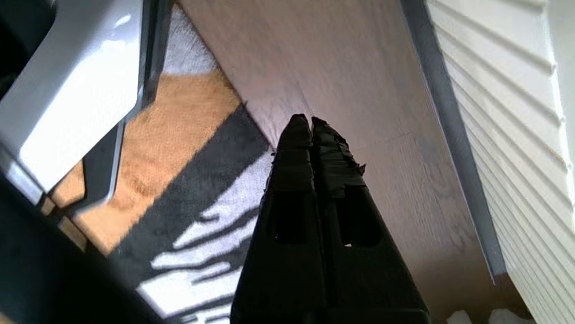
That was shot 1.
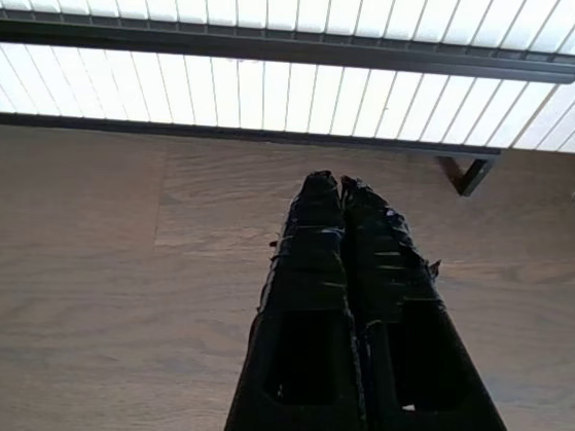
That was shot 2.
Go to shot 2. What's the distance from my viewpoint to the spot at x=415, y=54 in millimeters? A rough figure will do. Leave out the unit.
479
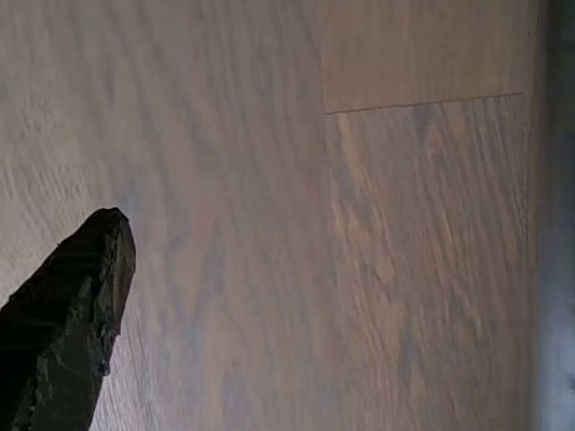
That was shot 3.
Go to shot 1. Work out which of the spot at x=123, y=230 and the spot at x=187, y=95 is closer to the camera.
spot at x=187, y=95
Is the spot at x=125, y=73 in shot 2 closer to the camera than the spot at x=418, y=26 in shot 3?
No
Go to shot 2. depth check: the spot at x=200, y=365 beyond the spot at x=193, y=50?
Yes
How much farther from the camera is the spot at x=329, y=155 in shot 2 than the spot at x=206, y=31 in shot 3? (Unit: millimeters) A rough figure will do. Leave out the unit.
364
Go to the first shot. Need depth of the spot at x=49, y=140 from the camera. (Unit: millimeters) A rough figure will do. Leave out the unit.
290
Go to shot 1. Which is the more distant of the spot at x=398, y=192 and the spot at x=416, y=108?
spot at x=398, y=192
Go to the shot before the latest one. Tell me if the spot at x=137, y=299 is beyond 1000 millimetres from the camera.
No
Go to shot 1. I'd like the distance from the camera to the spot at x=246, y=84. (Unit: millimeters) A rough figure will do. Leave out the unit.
545
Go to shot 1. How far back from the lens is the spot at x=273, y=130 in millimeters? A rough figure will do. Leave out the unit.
582
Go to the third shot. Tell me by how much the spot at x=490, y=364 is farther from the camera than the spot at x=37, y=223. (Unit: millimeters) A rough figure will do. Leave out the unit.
76
